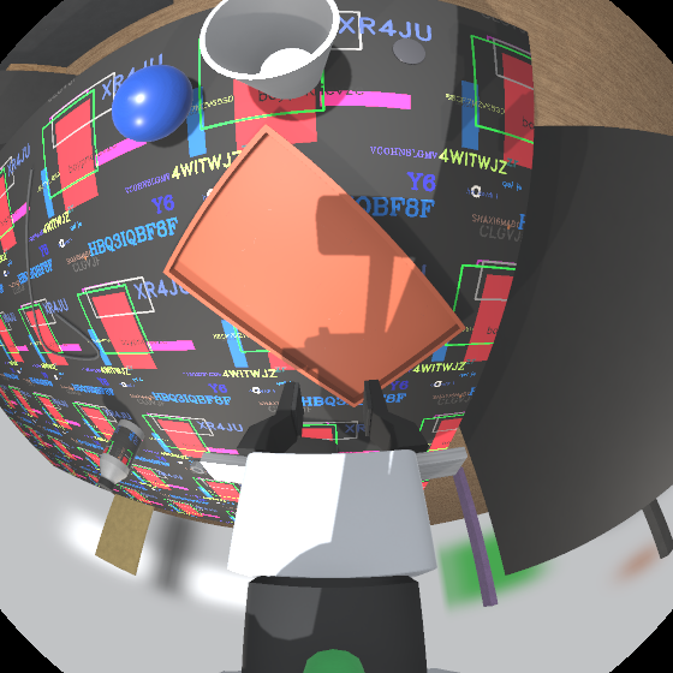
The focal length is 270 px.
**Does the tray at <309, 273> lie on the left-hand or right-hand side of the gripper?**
left

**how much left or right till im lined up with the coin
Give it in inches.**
2.3 inches right

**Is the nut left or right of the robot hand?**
left

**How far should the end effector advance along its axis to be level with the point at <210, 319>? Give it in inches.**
4.7 inches

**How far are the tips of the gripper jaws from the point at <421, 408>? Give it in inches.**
9.1 inches

